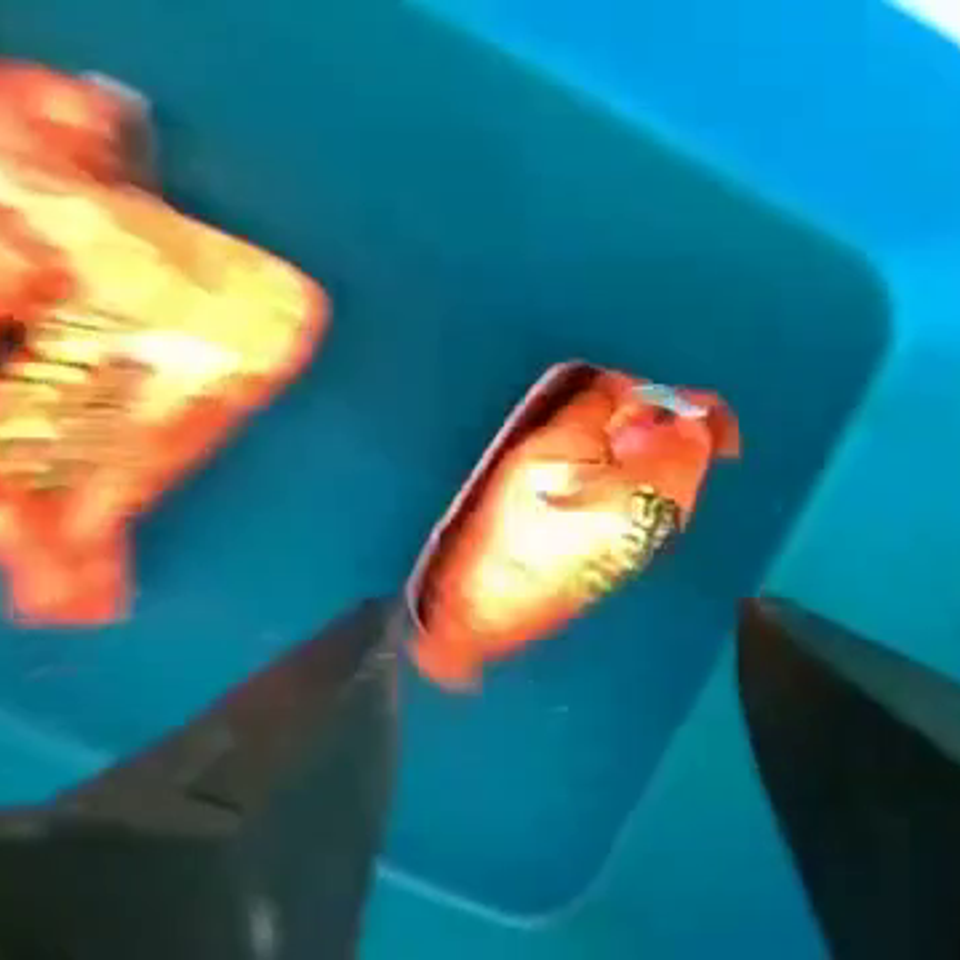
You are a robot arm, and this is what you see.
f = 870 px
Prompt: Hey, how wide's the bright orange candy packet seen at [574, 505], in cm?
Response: ~3.6cm.

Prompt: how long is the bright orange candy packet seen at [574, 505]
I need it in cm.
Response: ~7.4cm.

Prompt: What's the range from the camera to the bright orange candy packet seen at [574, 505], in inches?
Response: ~6.3in.

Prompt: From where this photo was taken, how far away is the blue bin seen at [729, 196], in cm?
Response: ~17.5cm.

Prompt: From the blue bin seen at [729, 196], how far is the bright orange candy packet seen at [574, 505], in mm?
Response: ~72mm.

